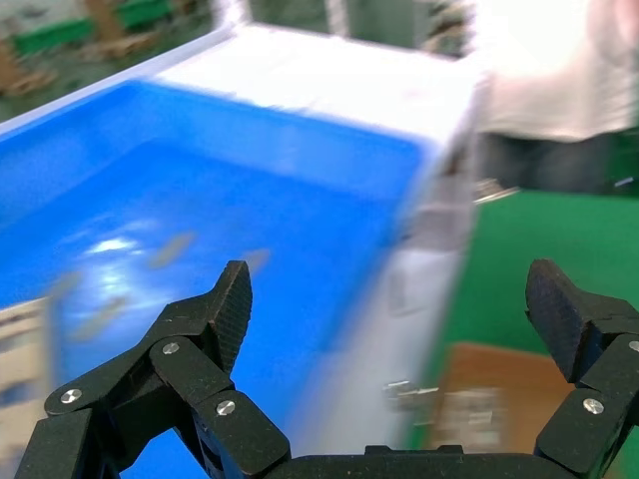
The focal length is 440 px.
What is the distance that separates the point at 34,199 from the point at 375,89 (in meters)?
0.467

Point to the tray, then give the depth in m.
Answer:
(132, 190), 0.459 m

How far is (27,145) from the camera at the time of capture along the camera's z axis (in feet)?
1.400

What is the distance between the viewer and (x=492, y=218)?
0.815 m

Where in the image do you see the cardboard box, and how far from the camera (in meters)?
(491, 399), 0.522 meters

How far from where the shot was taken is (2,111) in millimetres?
3228

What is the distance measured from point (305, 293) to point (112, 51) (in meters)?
4.103

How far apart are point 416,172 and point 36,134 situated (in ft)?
1.186

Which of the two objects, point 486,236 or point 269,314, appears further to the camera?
point 486,236

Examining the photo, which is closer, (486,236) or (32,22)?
(486,236)

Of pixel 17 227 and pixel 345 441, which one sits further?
pixel 345 441

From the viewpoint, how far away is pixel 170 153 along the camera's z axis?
0.509 m

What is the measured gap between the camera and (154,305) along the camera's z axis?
34.3 cm

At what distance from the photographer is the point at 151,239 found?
402 millimetres

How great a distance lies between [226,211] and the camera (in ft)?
1.417

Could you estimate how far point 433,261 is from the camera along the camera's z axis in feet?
3.013

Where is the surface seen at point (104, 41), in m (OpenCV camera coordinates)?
(-1.736, -1.611, 3.687)

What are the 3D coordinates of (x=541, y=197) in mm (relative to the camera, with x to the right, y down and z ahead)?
(449, -86, 840)

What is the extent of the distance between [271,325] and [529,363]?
367mm
